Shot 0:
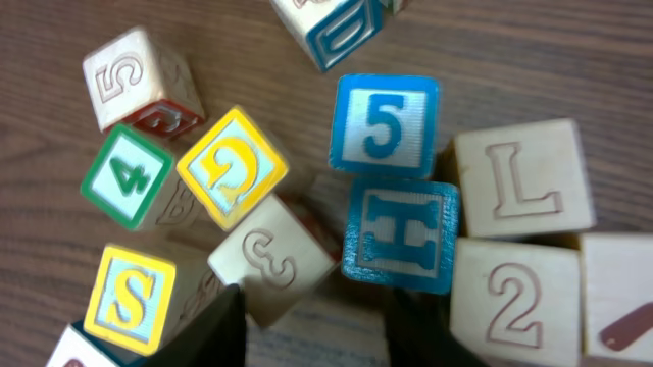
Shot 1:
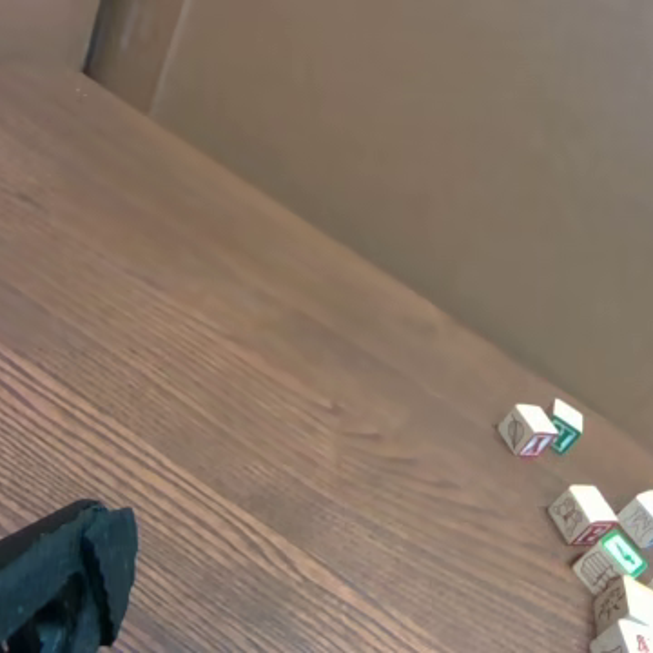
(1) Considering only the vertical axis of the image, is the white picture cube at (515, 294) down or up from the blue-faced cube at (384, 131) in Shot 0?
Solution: down
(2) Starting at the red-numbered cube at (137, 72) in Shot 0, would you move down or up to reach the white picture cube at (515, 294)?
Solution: down
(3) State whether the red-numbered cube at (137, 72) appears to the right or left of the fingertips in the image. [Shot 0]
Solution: left
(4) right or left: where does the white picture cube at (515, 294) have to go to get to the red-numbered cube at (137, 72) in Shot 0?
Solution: left
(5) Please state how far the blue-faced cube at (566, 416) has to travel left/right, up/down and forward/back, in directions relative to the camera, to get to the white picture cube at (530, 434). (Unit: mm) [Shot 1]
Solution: left: 39 millimetres, then down: 9 millimetres, then back: 37 millimetres
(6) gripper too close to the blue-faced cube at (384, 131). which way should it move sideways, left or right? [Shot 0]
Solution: left
